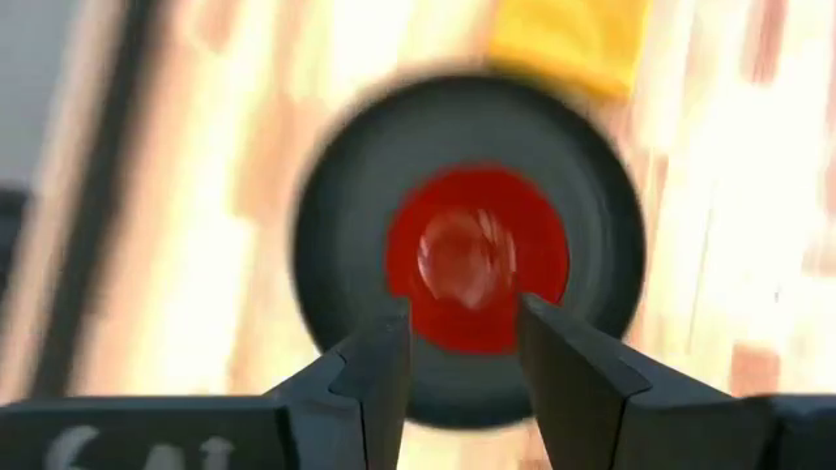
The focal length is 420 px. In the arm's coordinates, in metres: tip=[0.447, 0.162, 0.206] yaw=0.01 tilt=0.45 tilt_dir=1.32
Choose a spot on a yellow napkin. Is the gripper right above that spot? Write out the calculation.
Yellow napkin: at (564, 39)
Going straight down, the gripper lands at: (403, 290)
Gap right in the image ≈ 0.121 m
Gap up in the image ≈ 0.189 m
Image right, in the arm's axes = (cos(yaw), sin(yaw)) = (cos(0.01), sin(0.01)) = (1.000, 0.010)
Image up, in the arm's axes = (-sin(yaw), cos(yaw)) = (-0.010, 1.000)
Move = gap right × image right + gap up × image up = 0.121 × (1.000, 0.010) + 0.189 × (-0.010, 1.000) = (0.119, 0.190) m
New position = tip + move = (0.447, 0.162) + (0.119, 0.190) = (0.566, 0.352) m
Length of the move = √(0.119² + 0.190²) = 0.224 m
Lined up (within 0.02 m)? 0.224 ≥ 0.02, so no
